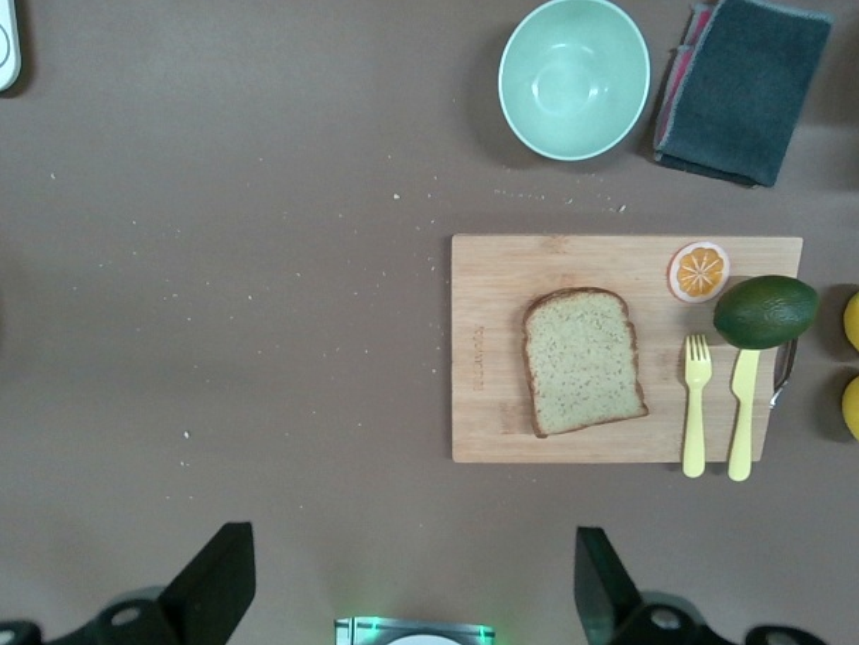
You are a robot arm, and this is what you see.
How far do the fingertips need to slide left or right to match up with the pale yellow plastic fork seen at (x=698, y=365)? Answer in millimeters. right: 252 mm
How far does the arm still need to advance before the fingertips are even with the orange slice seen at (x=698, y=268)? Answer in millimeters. 356 mm
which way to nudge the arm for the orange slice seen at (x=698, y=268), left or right right
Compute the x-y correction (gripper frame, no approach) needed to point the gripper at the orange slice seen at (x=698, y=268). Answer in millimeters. right: 242 mm; up: 87 mm
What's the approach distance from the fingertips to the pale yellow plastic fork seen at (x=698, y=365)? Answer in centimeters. 36.8 cm
